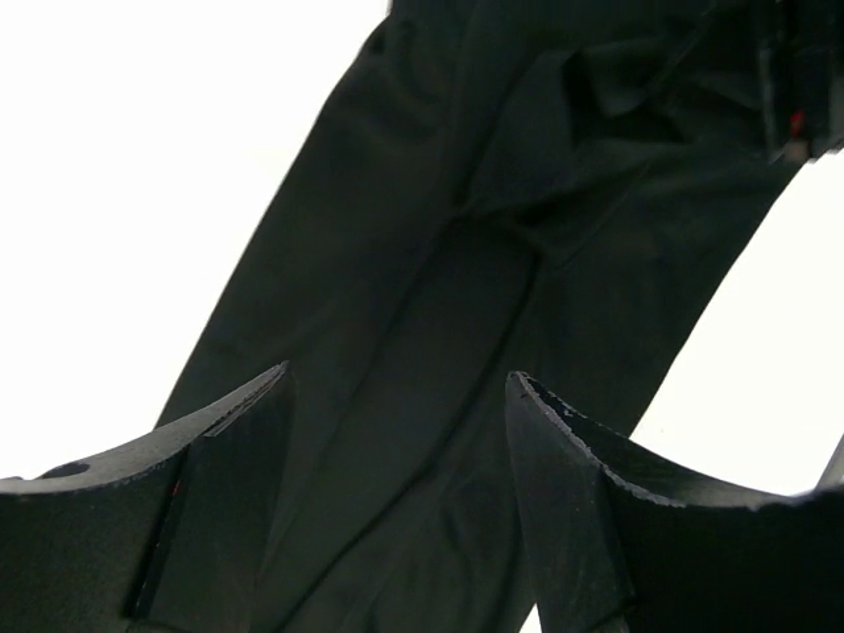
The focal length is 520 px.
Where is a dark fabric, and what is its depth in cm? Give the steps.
Pixel: (529, 185)
Edge pixels: (282, 186), (645, 406)
Size in pixels = √((645 - 282)² + (406 - 186)²) = 424 px
True size ≈ 24.5 cm
Distance = focal length · true size / size in pixels = 520 · 24.5 / 424 = 30.0 cm
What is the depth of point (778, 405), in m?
0.32
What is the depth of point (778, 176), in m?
0.30
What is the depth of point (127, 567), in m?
0.07
